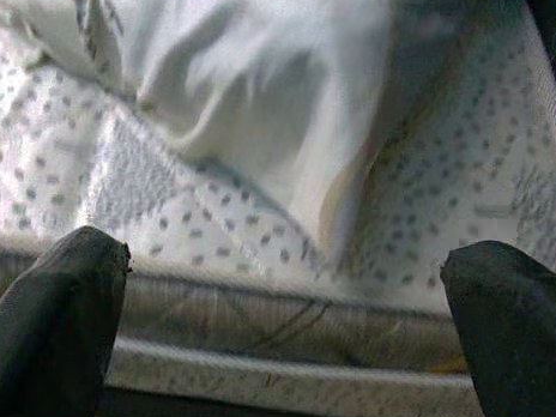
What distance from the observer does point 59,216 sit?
293 mm

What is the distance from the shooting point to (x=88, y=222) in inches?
11.56

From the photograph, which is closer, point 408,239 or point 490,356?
point 490,356

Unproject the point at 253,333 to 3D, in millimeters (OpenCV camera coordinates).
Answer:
(-15, 77, 295)

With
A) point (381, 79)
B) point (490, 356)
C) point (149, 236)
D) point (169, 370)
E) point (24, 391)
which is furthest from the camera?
point (169, 370)

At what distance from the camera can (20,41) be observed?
370 millimetres

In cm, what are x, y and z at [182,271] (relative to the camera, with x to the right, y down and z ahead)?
(-5.6, 3.7, 28.3)

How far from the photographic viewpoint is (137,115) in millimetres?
352

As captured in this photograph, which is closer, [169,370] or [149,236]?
[149,236]

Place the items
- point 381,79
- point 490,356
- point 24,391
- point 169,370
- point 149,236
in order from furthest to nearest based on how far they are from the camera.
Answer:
point 169,370
point 149,236
point 381,79
point 490,356
point 24,391

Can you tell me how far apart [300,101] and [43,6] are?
0.630ft

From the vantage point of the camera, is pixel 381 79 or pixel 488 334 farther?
pixel 381 79

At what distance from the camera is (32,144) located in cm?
31.9

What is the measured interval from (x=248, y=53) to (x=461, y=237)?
185 millimetres

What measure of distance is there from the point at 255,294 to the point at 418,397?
15.6cm

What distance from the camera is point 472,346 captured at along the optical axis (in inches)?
3.67

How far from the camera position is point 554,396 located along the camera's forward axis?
6.9cm

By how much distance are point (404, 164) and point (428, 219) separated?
48mm

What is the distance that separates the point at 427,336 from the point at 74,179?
9.59 inches

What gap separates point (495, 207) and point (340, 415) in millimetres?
217

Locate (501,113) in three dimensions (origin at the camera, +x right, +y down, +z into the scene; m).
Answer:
(0.178, -0.076, 0.403)

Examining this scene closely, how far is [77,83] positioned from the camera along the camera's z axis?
36.0cm

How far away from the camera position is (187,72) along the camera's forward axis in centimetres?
26.4
